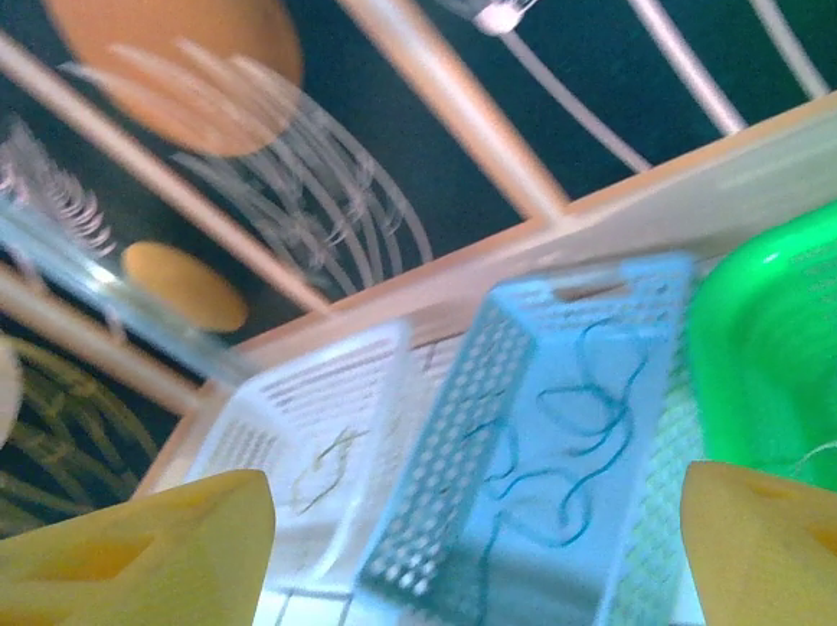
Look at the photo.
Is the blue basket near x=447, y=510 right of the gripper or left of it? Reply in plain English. Left.
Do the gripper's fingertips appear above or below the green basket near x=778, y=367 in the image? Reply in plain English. The gripper's fingertips appear below the green basket near x=778, y=367 in the image.
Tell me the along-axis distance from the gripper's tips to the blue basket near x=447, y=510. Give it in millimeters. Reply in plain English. The blue basket near x=447, y=510 is 277 millimeters ahead.
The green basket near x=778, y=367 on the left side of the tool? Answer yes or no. no
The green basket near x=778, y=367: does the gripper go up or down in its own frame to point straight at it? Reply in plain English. The gripper should go down.
